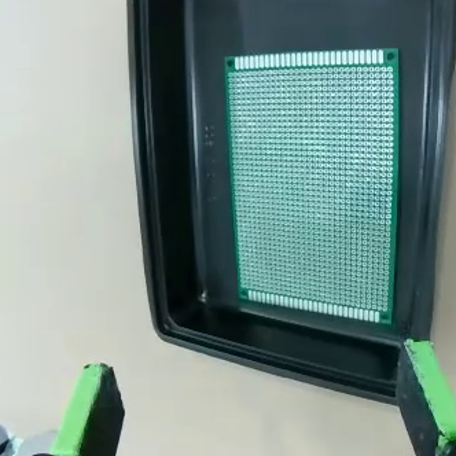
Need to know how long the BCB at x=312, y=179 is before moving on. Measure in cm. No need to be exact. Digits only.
12
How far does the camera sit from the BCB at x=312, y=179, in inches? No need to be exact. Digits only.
9
